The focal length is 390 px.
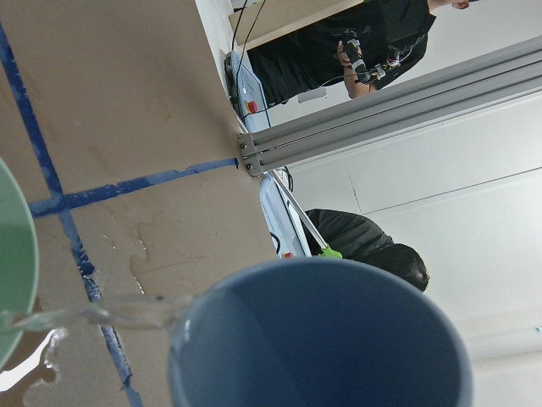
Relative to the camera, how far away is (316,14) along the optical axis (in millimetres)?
1161

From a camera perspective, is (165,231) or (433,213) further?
(433,213)

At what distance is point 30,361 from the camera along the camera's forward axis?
0.665 feet

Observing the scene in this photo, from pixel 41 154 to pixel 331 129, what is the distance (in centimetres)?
40.3

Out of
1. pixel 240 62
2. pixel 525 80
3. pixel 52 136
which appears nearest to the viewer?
pixel 52 136

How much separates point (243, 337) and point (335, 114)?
43.4 cm

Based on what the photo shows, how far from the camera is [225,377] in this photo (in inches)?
7.04

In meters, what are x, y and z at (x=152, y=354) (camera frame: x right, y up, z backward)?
(-0.090, -0.114, -0.294)

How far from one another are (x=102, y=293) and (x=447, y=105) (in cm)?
48.2

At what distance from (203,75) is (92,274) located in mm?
375

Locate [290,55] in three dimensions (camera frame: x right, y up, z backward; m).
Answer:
(0.071, 0.576, -1.540)

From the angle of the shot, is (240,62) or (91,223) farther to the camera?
(240,62)

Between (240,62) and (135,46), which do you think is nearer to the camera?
(135,46)

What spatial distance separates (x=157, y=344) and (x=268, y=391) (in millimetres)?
144

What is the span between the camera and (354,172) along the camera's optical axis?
2495 millimetres

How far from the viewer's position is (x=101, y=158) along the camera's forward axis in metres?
0.30

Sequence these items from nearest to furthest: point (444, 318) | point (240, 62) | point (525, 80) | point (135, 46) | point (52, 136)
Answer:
point (444, 318) → point (52, 136) → point (135, 46) → point (525, 80) → point (240, 62)

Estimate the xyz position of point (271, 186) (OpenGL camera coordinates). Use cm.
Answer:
(-0.2, 4.1, -100.4)

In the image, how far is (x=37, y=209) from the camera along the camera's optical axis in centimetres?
23.3

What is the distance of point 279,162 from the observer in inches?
23.44

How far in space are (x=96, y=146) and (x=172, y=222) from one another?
103 millimetres

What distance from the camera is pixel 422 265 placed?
4.536ft

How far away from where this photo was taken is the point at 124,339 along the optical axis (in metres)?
0.27
